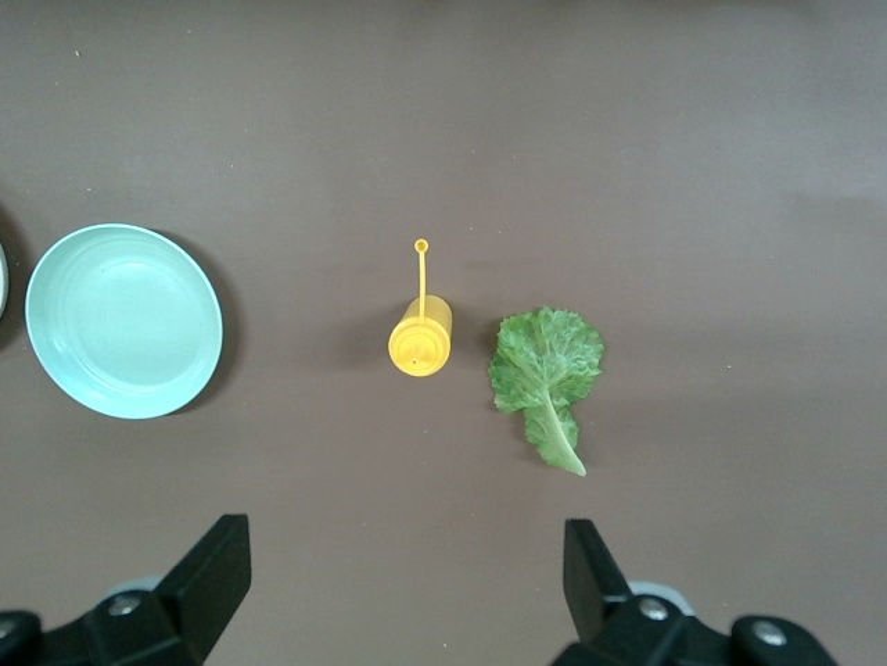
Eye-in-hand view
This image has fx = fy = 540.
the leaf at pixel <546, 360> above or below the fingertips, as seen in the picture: above
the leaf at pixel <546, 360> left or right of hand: right
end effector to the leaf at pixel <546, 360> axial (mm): 376
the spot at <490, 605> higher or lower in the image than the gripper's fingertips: lower
